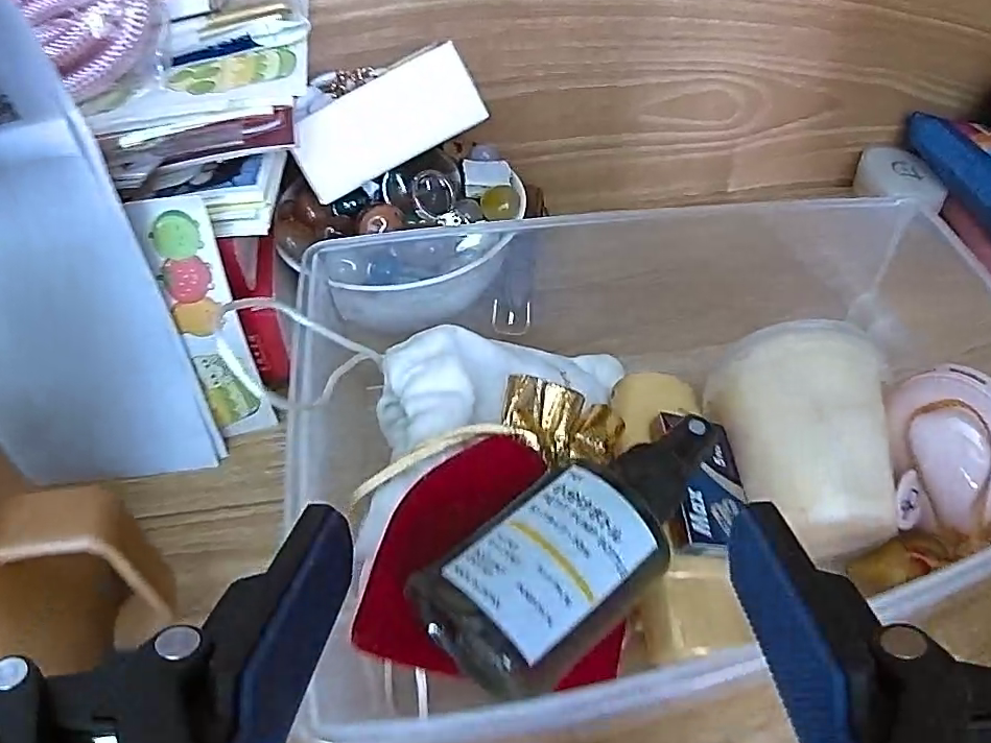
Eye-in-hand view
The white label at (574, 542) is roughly 3 cm across.
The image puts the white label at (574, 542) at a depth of 13 cm.
